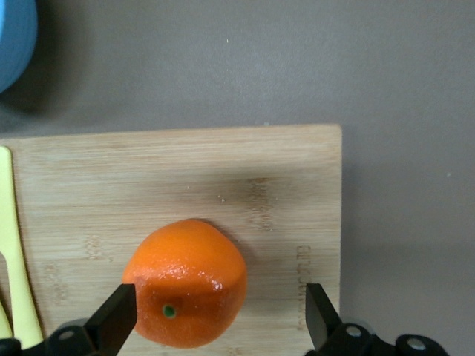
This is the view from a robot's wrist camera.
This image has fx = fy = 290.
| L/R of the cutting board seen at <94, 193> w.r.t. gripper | Left |
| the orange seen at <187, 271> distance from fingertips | 2.5 cm |
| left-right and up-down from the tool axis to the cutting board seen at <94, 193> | 9.3 cm left and 5.0 cm up |
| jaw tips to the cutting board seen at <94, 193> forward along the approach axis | 4.3 cm |
